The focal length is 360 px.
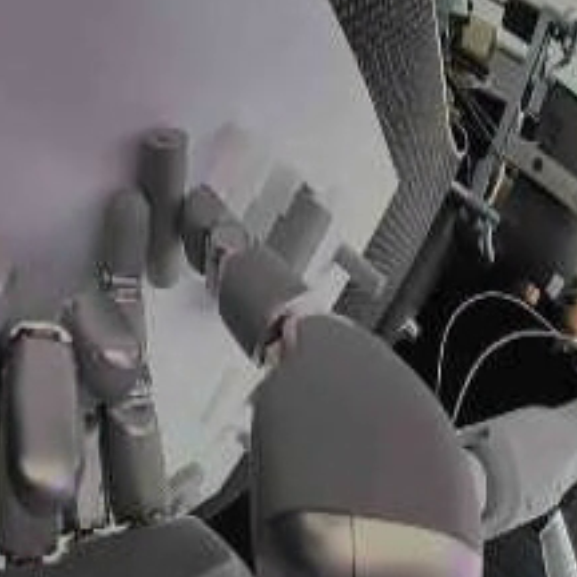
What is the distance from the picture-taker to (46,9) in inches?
2.57

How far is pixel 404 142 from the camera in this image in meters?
0.348

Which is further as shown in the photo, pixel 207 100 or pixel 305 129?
pixel 305 129

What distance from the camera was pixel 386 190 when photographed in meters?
0.352

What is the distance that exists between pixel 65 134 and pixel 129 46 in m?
0.029

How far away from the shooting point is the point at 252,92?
14.2 cm

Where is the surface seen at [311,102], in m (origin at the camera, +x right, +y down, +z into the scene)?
(0.015, -0.076, 0.180)

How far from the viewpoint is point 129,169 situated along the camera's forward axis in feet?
0.363

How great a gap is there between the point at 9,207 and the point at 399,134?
0.318 m

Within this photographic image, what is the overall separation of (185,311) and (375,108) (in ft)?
0.597

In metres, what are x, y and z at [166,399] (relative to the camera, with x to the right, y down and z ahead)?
(-0.073, 0.055, 0.207)

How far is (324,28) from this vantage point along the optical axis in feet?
0.531

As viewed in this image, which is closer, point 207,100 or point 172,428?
point 207,100

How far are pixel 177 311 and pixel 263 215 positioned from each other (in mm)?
57

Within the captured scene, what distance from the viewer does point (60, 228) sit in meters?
0.098

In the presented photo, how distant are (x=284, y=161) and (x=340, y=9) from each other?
0.235 ft

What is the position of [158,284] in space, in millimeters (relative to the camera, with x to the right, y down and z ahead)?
(-53, -2, 141)

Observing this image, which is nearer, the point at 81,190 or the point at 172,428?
the point at 81,190

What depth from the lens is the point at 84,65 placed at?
0.266 ft

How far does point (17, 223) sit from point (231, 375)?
0.198m

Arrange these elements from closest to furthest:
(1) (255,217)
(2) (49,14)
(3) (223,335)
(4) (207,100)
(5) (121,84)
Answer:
1. (2) (49,14)
2. (5) (121,84)
3. (4) (207,100)
4. (1) (255,217)
5. (3) (223,335)

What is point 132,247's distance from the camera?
0.112 meters

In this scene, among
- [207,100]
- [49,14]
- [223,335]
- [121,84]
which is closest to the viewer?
[49,14]
